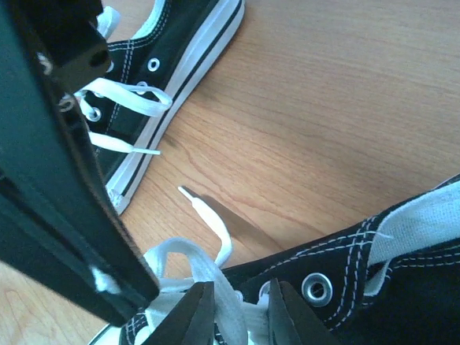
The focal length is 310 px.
Between the white sole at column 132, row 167 and the metal eyelet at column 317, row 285, which object is the farther one from the gripper's fingertips?
Answer:
The white sole.
in the photo, does the white sole have to go down or up to get to the shoe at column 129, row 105?
Answer:
Up.
From the viewpoint of the camera, is the metal eyelet to the right or left of the shoe?
Answer:
Right.
Compared with the shoe, is the metal eyelet closer to the camera or farther from it?
Answer:
Closer.
